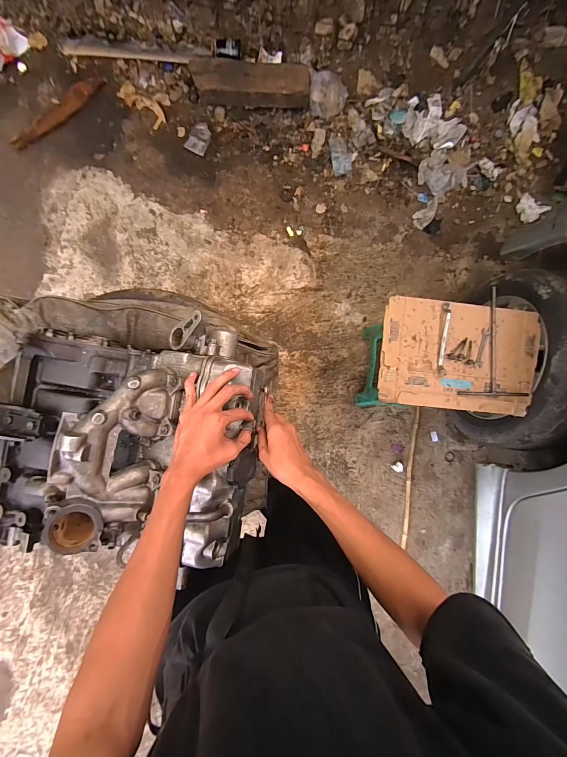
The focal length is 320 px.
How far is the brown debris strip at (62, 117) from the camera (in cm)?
119.8
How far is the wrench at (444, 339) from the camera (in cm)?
87.3
